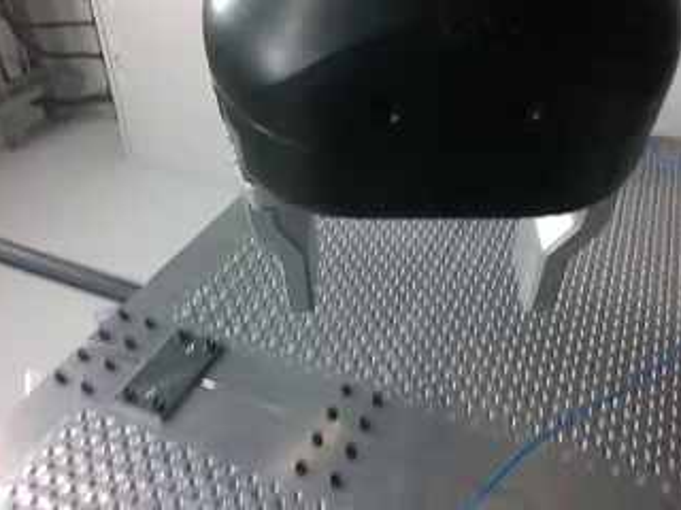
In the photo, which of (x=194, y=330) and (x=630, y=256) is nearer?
(x=194, y=330)

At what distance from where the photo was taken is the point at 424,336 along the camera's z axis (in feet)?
2.100

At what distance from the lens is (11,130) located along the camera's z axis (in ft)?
7.376

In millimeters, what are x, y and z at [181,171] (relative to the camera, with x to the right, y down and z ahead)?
(-516, -274, 2148)

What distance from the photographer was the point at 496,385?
59.1 centimetres

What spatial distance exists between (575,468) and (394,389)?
166mm

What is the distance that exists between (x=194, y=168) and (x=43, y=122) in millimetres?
729

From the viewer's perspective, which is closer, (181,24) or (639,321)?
(639,321)

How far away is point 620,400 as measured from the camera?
1.899 ft

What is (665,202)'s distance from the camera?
84.3cm

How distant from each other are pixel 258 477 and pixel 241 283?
0.241m

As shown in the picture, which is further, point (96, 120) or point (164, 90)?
point (96, 120)

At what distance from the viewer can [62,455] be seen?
52.8 centimetres

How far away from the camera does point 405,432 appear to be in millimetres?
548

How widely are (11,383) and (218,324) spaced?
43.77 inches

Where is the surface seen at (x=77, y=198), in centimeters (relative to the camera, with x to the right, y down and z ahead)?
(-81.3, -17.4, 205.7)

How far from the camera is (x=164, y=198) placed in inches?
81.15

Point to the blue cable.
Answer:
(637, 383)
